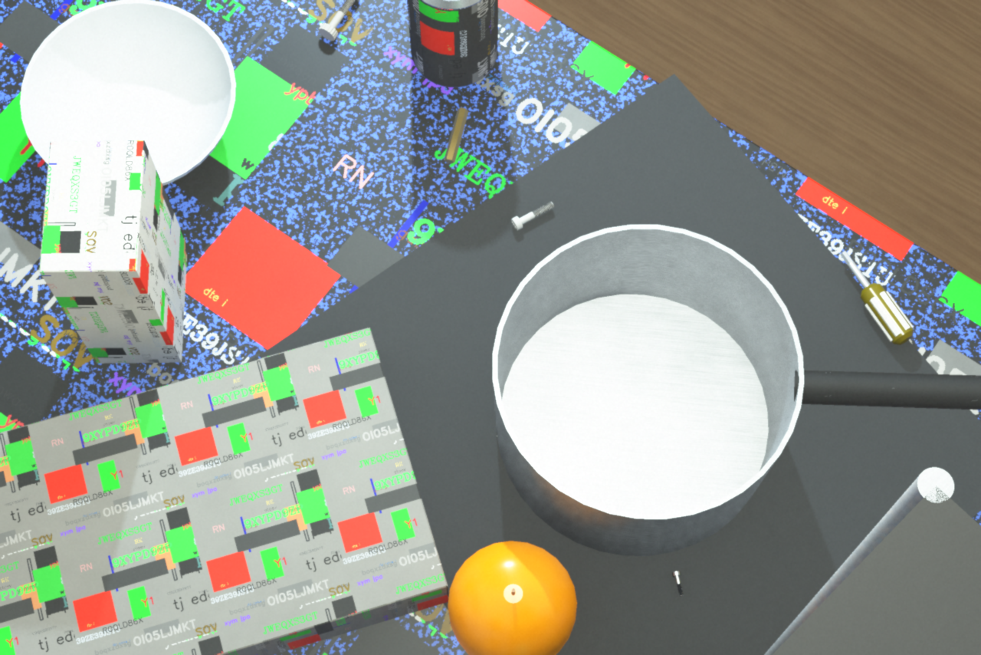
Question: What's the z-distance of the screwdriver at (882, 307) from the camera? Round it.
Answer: 1.2 m

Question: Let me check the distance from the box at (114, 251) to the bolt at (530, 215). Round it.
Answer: 0.3 m

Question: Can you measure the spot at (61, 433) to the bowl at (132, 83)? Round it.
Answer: 0.3 m

